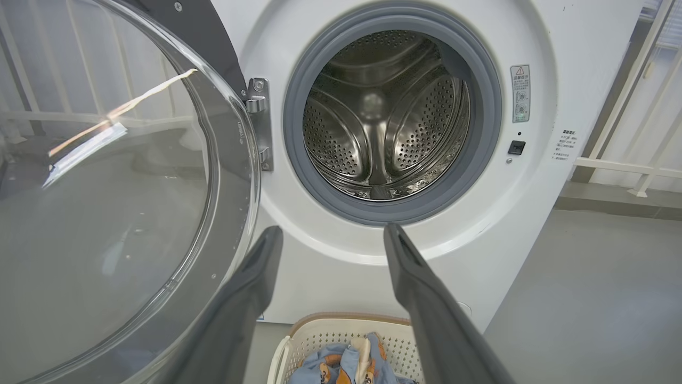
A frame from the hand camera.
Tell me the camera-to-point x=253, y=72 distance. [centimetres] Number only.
35.0
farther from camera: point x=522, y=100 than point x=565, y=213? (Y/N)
N
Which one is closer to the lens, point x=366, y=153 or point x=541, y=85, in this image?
point x=541, y=85
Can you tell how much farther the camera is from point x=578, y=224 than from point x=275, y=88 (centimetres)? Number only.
68.9
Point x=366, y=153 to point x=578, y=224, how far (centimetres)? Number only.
100.4
